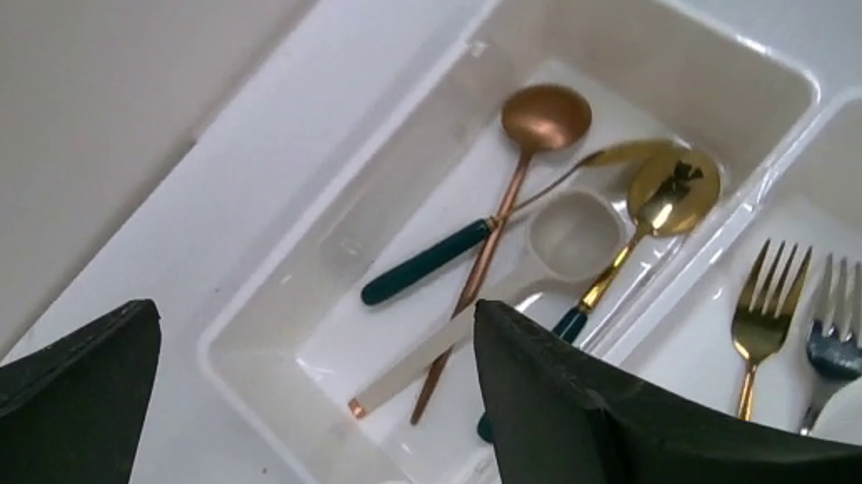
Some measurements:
**Would the hand remain short of the gold spoon at (544, 115) following a 400 millimeters forward move along its axis?**
Nope.

**From this vantage point, how far off is the teal handle at (467, 237)? Report lengths in mm. Tell me briefly.**
About 361 millimeters from the camera.

**Is the gripper going to be short of the silver fork at (834, 341) even after moving 100 millimeters in the direction it points?**
Nope.

